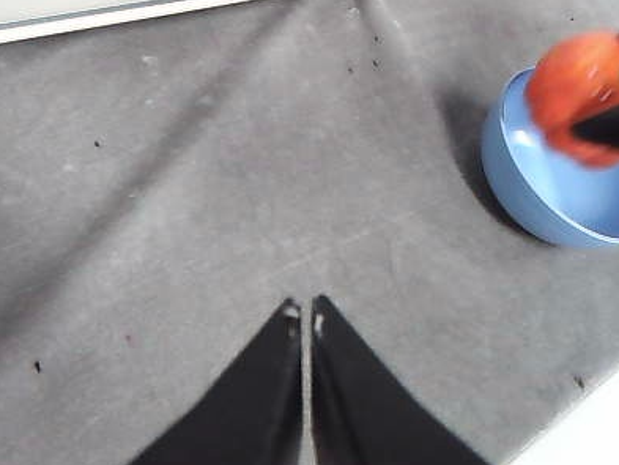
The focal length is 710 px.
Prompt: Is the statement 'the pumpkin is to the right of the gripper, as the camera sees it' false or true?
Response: True.

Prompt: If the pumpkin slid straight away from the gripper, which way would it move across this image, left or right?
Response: Right.

